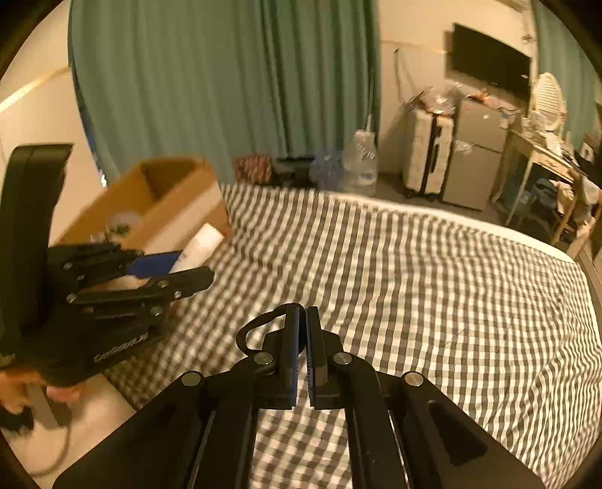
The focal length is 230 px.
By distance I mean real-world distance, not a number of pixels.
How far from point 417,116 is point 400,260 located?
1259 millimetres

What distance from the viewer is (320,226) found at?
1.268 feet

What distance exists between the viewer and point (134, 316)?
0.322 feet

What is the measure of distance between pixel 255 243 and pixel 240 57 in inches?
62.10

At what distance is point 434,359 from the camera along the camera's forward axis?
0.220 m

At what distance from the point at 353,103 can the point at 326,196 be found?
5.198 feet

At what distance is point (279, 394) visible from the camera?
0.064 metres

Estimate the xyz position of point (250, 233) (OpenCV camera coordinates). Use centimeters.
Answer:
(-8.8, -3.1, 39.7)

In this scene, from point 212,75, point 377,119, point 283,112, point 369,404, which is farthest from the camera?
point 283,112

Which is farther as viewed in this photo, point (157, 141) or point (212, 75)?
point (212, 75)

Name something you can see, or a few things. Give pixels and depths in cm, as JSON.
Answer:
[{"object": "brown cardboard box", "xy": [177, 195], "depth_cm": 26.6}]

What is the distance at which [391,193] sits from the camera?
1539mm

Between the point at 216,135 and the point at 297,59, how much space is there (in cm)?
100.8

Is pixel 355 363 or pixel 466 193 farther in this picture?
pixel 466 193

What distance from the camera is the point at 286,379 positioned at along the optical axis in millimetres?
70

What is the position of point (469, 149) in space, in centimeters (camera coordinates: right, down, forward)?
(105.8, -64.4, 107.1)

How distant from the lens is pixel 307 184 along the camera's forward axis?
5.108ft

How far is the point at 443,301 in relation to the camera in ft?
0.880
